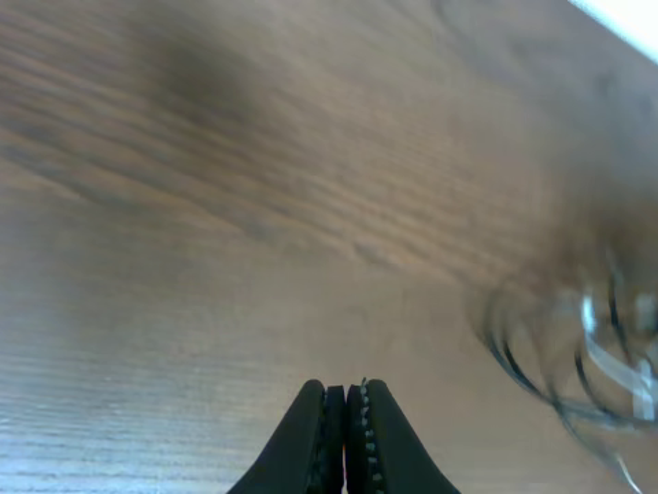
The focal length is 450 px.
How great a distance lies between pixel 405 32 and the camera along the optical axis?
1.219 feet

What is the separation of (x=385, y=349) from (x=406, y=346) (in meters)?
0.018

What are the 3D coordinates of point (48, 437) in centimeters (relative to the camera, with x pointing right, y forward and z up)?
(-13.9, 22.4, -9.4)

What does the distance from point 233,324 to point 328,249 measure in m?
0.082

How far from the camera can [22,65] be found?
242 millimetres

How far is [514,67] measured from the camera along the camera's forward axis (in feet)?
1.415

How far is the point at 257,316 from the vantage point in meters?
0.280

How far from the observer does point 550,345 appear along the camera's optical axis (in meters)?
0.400

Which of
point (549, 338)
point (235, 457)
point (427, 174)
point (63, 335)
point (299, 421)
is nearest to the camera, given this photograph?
point (299, 421)

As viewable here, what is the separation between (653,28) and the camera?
530mm

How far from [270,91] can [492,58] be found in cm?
23.8

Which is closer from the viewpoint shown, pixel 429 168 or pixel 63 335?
pixel 63 335

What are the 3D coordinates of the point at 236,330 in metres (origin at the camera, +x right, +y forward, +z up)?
(-0.056, 0.273, -0.050)

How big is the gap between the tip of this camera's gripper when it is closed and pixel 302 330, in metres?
0.199

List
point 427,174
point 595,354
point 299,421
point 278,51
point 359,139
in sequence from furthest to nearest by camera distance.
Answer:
point 595,354
point 427,174
point 359,139
point 278,51
point 299,421

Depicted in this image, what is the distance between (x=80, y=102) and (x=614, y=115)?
541 millimetres

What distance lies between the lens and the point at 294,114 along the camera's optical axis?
0.312 meters

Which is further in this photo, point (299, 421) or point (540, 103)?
point (540, 103)

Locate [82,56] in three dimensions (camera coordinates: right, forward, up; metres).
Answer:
(-0.139, 0.255, 0.107)

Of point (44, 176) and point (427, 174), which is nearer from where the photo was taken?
point (44, 176)

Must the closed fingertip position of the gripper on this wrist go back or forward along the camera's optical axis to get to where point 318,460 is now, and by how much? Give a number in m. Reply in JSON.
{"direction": "back", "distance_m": 0.026}

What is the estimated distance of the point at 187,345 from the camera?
25.9 centimetres

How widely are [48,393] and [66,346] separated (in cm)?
2.3

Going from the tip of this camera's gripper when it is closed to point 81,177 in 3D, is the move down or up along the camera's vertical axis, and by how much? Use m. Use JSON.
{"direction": "up", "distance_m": 0.072}

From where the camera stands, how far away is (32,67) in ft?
0.798

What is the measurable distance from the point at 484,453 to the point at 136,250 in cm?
29.8

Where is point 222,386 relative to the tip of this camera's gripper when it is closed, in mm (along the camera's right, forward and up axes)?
(-65, 170, -48)
